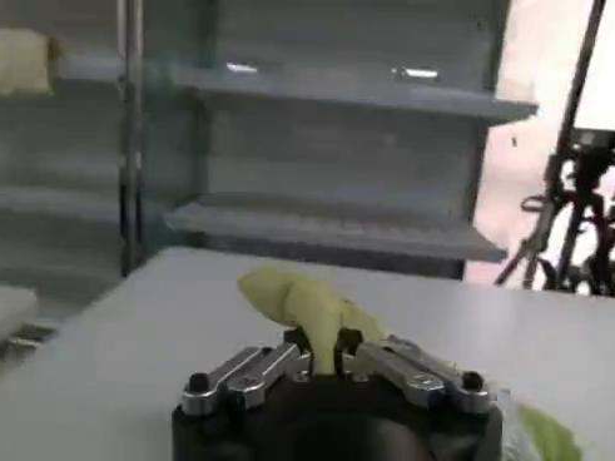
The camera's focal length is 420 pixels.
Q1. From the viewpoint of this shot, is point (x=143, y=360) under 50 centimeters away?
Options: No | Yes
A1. Yes

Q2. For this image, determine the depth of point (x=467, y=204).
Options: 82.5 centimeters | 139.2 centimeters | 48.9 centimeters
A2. 139.2 centimeters

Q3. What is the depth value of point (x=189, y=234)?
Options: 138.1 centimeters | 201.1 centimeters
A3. 138.1 centimeters

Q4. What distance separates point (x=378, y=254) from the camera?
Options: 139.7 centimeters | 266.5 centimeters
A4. 139.7 centimeters

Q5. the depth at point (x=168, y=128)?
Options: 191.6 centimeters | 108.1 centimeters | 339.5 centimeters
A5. 108.1 centimeters

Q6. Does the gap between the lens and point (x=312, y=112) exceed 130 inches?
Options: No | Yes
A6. No

